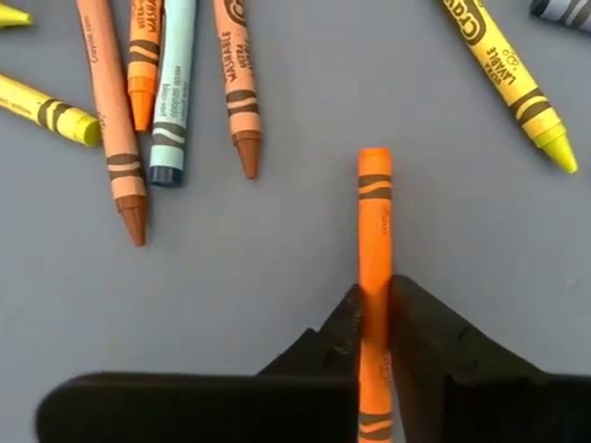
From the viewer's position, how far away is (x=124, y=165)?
0.347 ft

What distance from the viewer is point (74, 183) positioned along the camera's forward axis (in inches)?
4.45

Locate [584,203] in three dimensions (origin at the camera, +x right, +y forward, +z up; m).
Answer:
(0.075, 0.098, 0.005)

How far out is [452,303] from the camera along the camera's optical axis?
0.327 ft

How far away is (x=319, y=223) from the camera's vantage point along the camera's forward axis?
105 mm

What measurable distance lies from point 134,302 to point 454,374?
8.4cm

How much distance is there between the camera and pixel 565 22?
100 mm

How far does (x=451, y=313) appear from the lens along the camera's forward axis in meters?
0.08

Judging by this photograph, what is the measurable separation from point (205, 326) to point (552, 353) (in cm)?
9.0

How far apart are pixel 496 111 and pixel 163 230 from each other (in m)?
0.09

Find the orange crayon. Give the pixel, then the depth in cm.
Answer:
(374, 277), 9.4 cm

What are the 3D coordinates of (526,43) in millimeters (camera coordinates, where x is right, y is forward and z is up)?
(62, 102, 48)

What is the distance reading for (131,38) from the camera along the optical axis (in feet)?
0.36

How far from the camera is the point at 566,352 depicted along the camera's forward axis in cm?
9.6

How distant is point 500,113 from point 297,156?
0.180 feet
